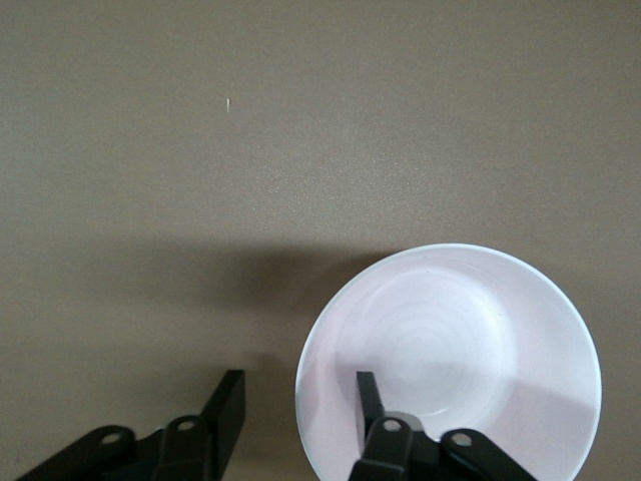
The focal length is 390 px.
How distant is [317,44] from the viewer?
0.589 ft

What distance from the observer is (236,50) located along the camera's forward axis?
0.179 m

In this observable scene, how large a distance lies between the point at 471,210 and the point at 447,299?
0.143 ft

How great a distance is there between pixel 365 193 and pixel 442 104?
2.17 inches

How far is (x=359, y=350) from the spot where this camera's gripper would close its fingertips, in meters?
0.038

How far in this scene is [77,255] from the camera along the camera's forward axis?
185 millimetres

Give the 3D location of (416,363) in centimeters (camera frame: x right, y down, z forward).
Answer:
(4.5, 5.8, 18.8)

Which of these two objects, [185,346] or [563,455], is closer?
[563,455]

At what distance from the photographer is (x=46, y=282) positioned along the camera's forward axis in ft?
0.608

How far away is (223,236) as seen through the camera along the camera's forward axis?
185mm

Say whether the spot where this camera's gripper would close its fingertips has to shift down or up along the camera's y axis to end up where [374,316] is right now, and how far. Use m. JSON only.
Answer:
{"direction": "up", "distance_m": 0.028}

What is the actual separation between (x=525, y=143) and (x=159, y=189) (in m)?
0.175

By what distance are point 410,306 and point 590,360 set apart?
2.91 inches

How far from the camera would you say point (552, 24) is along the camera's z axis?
0.590ft

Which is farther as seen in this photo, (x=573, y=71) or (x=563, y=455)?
(x=573, y=71)

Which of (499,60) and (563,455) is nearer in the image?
(563,455)

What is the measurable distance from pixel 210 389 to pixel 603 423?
0.196m

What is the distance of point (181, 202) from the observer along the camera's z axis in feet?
0.602

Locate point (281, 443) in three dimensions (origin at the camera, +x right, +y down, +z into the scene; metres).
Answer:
(-0.021, 0.099, 0.192)

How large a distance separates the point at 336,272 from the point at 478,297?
0.069m

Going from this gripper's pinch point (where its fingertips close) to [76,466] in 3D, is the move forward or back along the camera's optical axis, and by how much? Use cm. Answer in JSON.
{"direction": "back", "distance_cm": 6.9}

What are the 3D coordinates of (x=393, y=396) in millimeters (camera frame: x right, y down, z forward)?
(34, 74, 190)

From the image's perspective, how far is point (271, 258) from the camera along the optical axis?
7.32 inches

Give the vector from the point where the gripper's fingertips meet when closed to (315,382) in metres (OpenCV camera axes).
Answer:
(0.007, 0.000, 0.010)

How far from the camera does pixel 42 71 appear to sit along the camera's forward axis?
0.179 m
